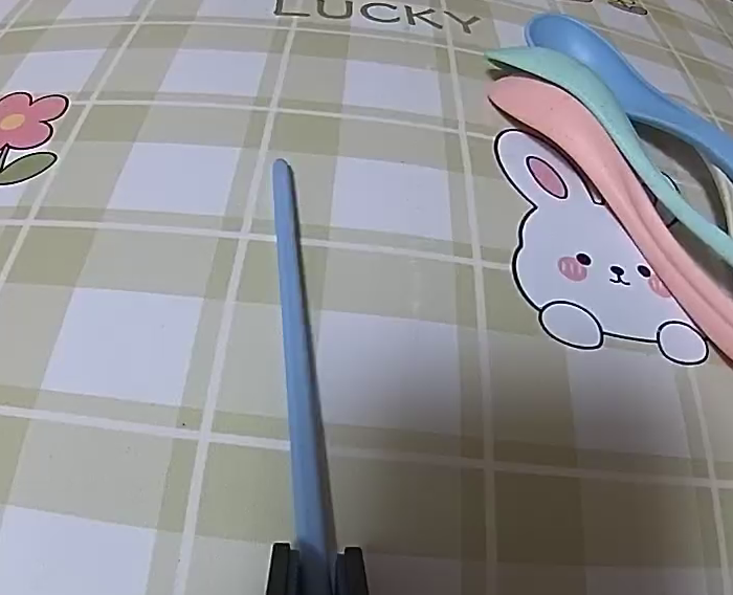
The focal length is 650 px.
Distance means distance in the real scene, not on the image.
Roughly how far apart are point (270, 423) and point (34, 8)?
0.801 feet

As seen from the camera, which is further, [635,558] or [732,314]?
[732,314]

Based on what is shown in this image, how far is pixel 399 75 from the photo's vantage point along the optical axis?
23.8cm

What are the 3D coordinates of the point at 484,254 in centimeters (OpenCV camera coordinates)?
(3.4, -1.3, 18.4)

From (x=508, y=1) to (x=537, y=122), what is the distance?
0.419ft

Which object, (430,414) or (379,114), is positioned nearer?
(430,414)

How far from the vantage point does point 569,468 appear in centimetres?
14.6

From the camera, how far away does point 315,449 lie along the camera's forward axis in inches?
5.52

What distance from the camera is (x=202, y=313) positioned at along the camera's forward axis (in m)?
0.159

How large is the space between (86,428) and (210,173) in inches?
3.52

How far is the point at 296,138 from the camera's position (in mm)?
206

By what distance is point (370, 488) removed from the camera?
13.6cm

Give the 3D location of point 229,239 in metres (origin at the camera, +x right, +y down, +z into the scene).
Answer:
(-0.037, -0.017, 0.175)

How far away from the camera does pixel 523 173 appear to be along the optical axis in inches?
8.32

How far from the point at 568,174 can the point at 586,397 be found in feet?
0.294

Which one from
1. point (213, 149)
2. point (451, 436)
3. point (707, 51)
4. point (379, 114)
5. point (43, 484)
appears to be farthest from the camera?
point (707, 51)

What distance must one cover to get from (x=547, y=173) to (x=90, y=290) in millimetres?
150

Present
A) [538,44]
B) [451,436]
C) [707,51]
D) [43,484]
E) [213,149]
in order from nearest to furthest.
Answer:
[43,484] → [451,436] → [213,149] → [538,44] → [707,51]

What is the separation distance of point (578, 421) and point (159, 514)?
4.05 inches

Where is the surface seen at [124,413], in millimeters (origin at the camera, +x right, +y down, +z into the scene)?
(-56, 26, 139)

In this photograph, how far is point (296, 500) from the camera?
13.2 centimetres

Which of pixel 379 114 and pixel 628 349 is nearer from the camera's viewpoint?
pixel 628 349

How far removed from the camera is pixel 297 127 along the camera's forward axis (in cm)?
21.0
